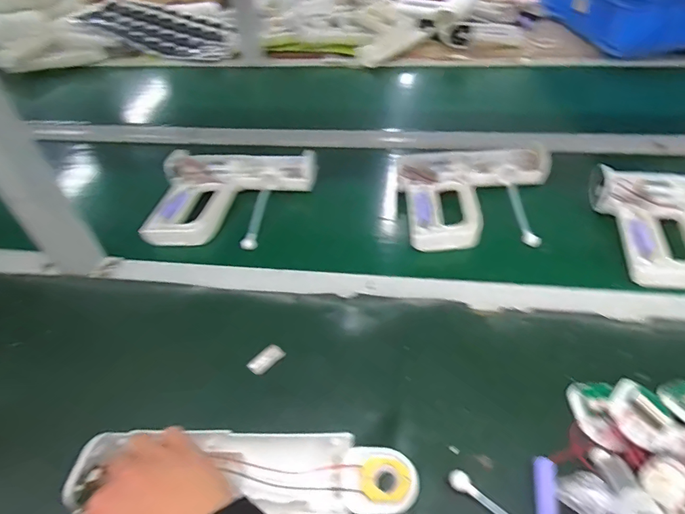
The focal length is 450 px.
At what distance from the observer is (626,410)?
0.374m

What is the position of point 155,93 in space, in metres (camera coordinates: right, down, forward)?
(-1.019, -0.893, 2.465)

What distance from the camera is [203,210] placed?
62.1 centimetres

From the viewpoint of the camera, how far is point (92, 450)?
0.353m

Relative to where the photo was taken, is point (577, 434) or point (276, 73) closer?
point (577, 434)

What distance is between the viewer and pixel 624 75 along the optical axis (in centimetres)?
96.1

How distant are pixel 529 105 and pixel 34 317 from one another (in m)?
1.020

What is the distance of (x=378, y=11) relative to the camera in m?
1.157

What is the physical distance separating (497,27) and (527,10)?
0.241 metres

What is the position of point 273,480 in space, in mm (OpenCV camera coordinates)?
(-55, 180, 364)

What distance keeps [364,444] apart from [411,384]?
6.8 centimetres

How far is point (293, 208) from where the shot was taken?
2.243 feet

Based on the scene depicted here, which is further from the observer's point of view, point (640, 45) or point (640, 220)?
point (640, 45)

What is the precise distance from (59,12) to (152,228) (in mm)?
1004

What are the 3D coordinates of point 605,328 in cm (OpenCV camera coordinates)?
(26.7, 7.2, 45.7)

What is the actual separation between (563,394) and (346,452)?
0.207 meters

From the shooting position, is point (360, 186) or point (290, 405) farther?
point (360, 186)

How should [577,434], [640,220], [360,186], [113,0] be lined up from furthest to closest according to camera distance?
[113,0] > [360,186] > [640,220] > [577,434]

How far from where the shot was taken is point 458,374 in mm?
424

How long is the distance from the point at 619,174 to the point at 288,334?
47.1 centimetres

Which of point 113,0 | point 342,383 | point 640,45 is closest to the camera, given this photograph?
point 342,383

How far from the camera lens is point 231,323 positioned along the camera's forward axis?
48.6cm

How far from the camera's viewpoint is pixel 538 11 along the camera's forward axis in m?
1.155
